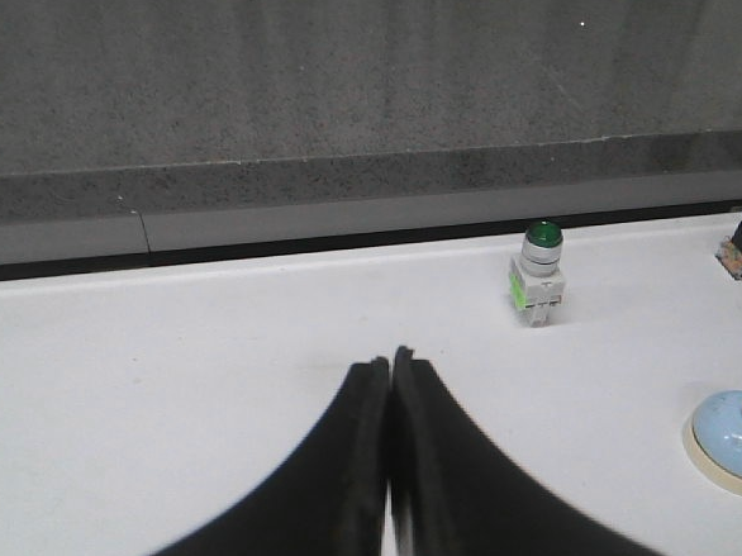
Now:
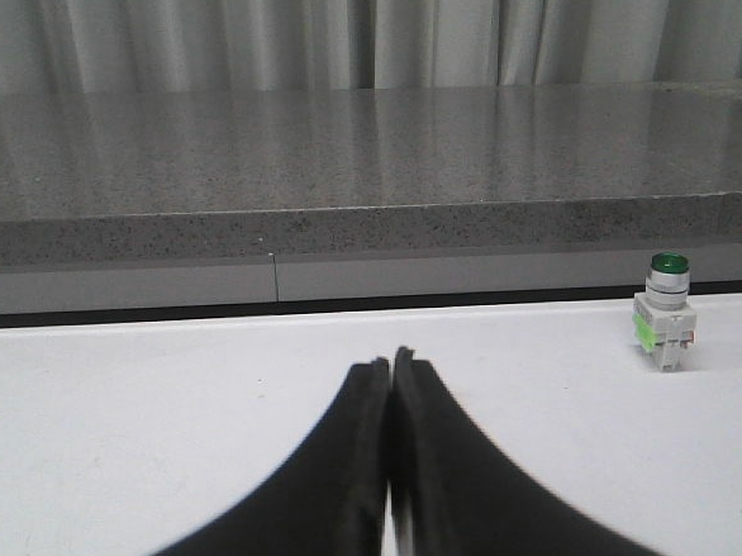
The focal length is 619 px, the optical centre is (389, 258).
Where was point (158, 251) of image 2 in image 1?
[0, 214]
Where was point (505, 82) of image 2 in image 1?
out of view
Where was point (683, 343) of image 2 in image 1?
[551, 303]
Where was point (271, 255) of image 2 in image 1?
[134, 212]
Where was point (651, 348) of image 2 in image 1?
[522, 308]
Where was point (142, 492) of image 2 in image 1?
[17, 510]
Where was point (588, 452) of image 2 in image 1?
hidden
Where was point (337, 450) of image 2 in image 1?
on the gripper
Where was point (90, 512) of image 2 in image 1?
out of view
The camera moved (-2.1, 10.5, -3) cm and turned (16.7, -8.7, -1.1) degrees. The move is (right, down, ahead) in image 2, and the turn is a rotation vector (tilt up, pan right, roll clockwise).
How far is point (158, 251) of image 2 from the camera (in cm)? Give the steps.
In image 1: (0, 214)
Lens distortion: small
With the camera's turn undone = (0, 214) rotated by (-16.7, 8.7, 1.1) degrees = (114, 387)
Shift in y = 387 - 251 = 136 px
Pixels from centre = 387 - 258 = 129 px
Depth = (focal length * move down - pixels from centre * move ahead) / shift = (619 * 10.5 - 129 * (-3)) / 136 = (6499.5 - (-387)) / 136 = 6886.5 / 136 = 50.6 cm
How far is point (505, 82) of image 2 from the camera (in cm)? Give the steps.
In image 1: out of view, so can't triangulate
Depth by eye ≈ 108.8 cm
